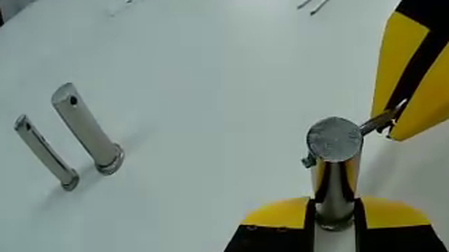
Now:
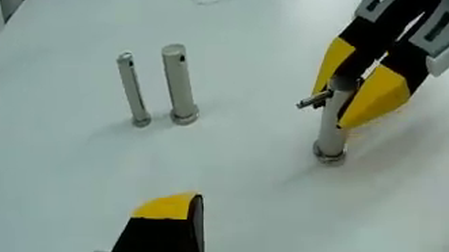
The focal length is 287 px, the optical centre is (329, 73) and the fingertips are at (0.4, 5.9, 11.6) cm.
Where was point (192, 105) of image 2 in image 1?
[112, 146]
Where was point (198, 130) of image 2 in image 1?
[127, 176]
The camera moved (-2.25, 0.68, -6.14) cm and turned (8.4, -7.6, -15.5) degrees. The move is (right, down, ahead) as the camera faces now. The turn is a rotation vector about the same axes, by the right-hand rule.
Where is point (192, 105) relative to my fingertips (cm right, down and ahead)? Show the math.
Match in image 1: (112, 146)
Lens distortion: too large to triangulate
Depth by eye ≈ 21.9 cm
Right of the camera ≈ -11.5 cm
Down from the camera ≈ 2.7 cm
From the fingertips = (right, down, depth) - fingertips = (-11.5, 2.7, 21.9) - (0.4, 5.9, 11.6) = (-11.9, -3.2, 10.3) cm
Would closing now pinch that exact spot? no
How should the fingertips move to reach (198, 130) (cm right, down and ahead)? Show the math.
Match in image 1: (127, 176)
Lens distortion: too large to triangulate
Depth by eye ≈ 21.4 cm
Right of the camera ≈ -10.7 cm
Down from the camera ≈ 4.7 cm
From the fingertips = (right, down, depth) - fingertips = (-10.7, 4.7, 21.4) - (0.4, 5.9, 11.6) = (-11.1, -1.2, 9.8) cm
Would closing now pinch that exact spot? no
